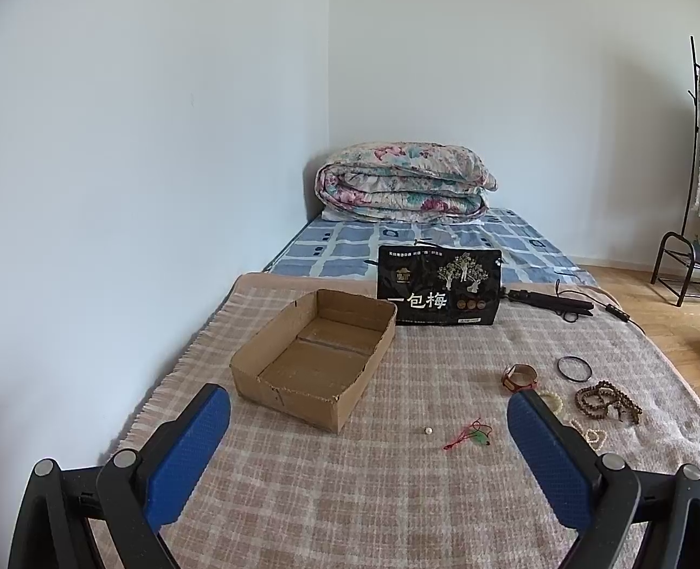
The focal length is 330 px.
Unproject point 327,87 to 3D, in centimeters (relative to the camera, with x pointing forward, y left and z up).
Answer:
(154.8, 13.0, 104.0)

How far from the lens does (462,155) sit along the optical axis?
4.026 feet

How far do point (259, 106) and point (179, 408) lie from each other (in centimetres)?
77.6

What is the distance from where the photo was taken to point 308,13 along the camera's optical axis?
107.4 centimetres

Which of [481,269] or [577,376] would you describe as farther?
[481,269]

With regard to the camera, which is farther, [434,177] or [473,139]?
[473,139]

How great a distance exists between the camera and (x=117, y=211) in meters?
0.380

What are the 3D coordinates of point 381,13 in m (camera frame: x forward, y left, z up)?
(1.352, -0.147, 1.454)

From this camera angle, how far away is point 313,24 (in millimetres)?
1162

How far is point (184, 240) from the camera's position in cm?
56.3

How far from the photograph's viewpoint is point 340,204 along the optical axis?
4.412 feet

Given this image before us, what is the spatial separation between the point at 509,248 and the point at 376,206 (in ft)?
1.832

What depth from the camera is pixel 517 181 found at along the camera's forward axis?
165.6cm

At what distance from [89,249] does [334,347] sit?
414mm

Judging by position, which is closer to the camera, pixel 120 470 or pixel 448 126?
pixel 120 470

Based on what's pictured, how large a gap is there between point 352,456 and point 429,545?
5.75 inches

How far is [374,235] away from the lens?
119.6 cm

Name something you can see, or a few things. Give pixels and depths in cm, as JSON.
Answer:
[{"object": "shallow open brown cardboard box", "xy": [315, 358], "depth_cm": 53.4}]
